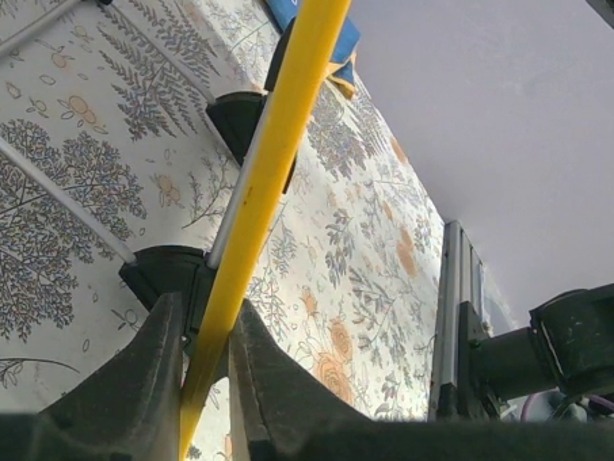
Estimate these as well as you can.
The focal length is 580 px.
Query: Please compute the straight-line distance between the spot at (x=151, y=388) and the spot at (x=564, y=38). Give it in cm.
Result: 80.8 centimetres.
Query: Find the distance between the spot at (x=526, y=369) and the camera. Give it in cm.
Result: 57.8 centimetres.
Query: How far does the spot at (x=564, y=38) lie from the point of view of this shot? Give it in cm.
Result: 77.1 centimetres.
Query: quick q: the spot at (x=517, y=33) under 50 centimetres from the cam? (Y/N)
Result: N.
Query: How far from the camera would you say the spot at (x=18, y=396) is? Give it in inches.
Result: 7.2 inches.
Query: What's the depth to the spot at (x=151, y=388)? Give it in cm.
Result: 8.3 centimetres.
